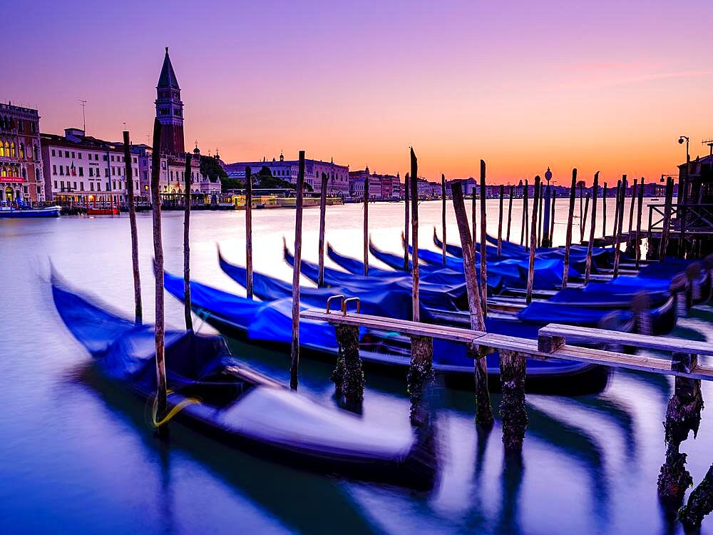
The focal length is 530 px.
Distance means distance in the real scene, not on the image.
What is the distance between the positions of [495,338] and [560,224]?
4104cm

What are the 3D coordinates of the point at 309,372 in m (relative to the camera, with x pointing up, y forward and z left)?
(-1.23, 6.23, 0.55)

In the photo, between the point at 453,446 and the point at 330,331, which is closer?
the point at 453,446

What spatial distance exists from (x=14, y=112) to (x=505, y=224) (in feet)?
127

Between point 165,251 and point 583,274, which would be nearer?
point 583,274

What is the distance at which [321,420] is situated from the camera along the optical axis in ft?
12.0

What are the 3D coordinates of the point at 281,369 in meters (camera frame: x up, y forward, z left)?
(-1.25, 6.56, 0.93)

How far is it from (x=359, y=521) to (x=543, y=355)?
5.56ft

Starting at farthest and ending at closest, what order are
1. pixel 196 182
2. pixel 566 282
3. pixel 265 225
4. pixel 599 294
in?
pixel 196 182, pixel 265 225, pixel 566 282, pixel 599 294

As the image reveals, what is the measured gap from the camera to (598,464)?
4.29 meters

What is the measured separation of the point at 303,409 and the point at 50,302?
1002 cm

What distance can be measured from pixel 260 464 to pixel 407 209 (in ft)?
25.5

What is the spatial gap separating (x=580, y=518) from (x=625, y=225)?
4105 centimetres

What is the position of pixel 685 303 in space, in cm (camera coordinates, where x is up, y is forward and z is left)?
(-58, 853, -527)

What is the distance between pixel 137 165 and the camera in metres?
52.2

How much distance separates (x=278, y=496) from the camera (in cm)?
383

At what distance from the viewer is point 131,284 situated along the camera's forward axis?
14.3 meters

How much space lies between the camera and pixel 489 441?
15.0 ft

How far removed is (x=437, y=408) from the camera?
4398 mm

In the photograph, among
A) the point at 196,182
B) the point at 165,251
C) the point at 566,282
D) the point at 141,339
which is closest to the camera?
the point at 141,339

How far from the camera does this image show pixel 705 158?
13.8m

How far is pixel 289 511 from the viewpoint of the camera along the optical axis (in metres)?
3.67

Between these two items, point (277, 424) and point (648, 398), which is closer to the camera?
point (277, 424)
